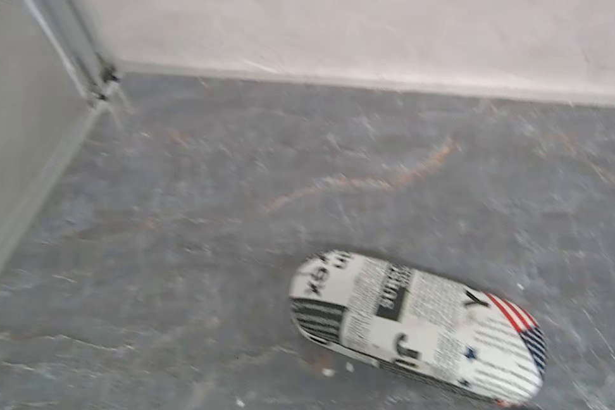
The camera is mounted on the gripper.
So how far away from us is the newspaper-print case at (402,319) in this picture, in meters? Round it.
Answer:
about 0.25 meters
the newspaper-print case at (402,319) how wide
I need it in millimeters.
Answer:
about 61 millimeters
